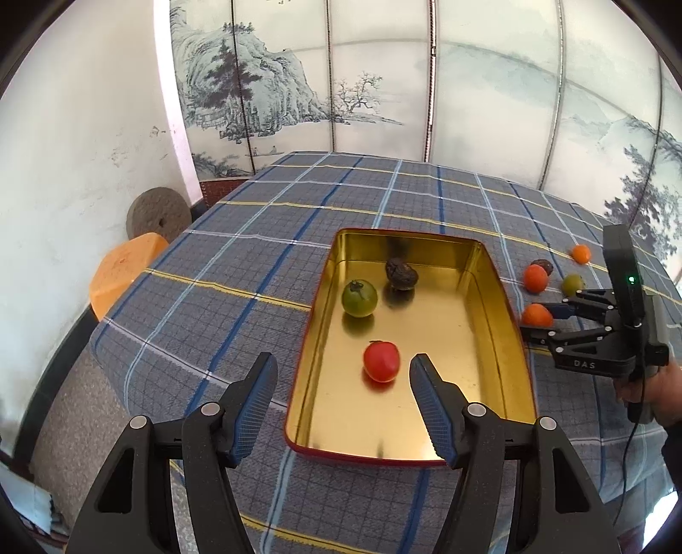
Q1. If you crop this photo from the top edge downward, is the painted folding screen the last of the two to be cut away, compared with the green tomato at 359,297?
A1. no

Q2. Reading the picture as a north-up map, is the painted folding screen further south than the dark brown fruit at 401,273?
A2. no

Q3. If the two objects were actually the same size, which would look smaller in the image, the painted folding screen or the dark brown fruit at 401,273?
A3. the painted folding screen

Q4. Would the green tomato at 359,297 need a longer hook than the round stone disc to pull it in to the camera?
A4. no

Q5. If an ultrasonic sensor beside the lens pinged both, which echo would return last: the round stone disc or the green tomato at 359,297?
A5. the round stone disc

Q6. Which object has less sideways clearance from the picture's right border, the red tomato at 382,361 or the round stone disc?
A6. the red tomato

